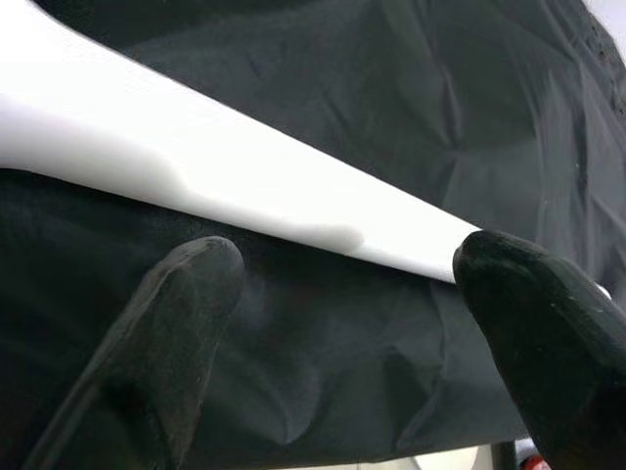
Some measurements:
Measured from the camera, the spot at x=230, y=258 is 4 inches away.
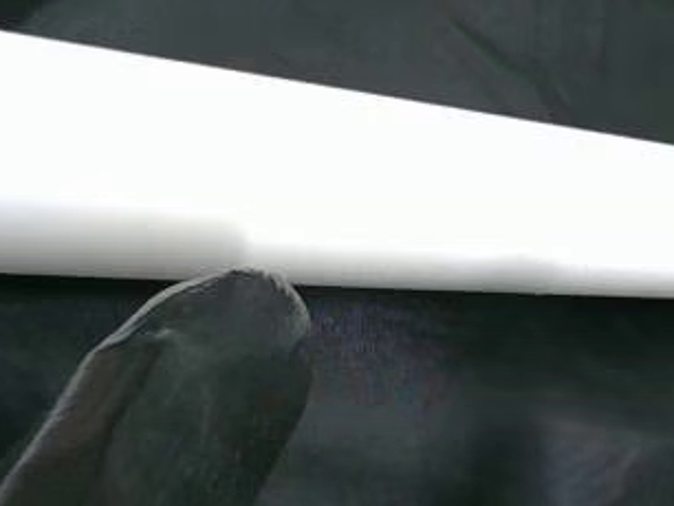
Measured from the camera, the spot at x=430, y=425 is 6 inches away.
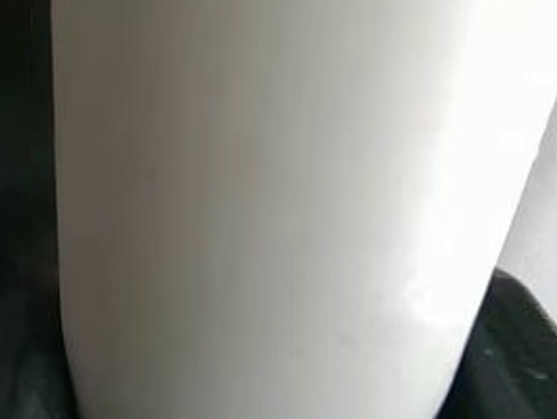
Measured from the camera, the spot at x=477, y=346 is 3 inches away.
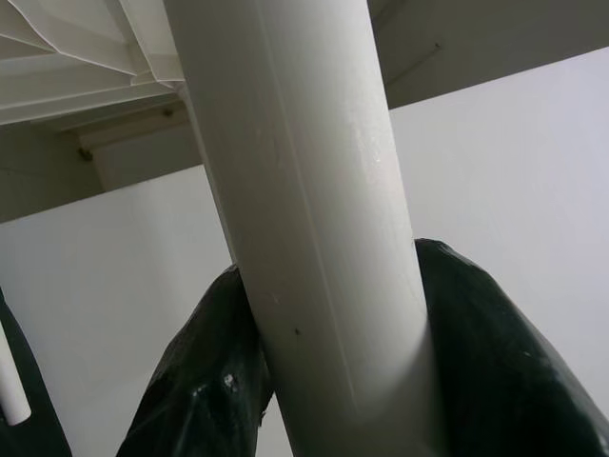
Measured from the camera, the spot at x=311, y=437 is 3 inches away.
